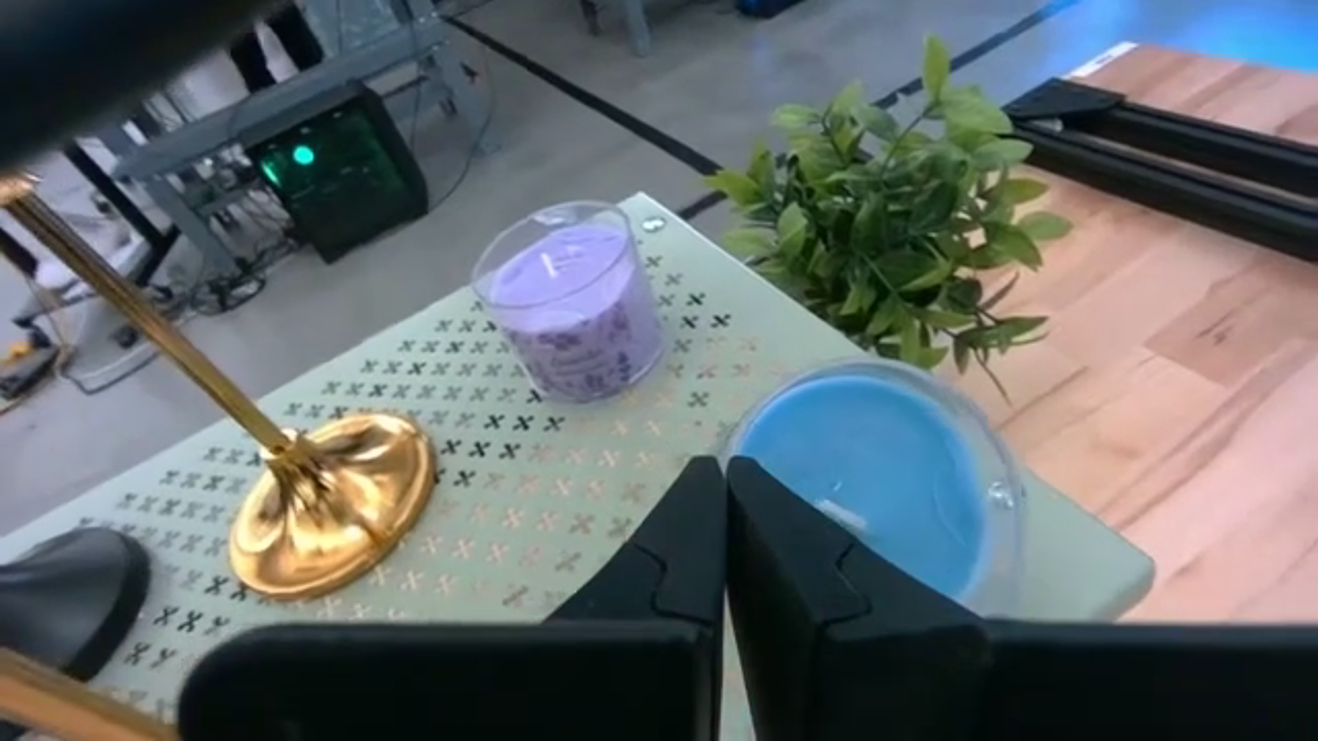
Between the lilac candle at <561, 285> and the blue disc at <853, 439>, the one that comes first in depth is the blue disc.
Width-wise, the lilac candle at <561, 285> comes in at 45 millimeters.
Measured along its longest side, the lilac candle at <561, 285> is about 67 millimeters.
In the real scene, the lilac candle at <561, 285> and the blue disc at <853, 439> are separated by 106 millimeters, point to point.
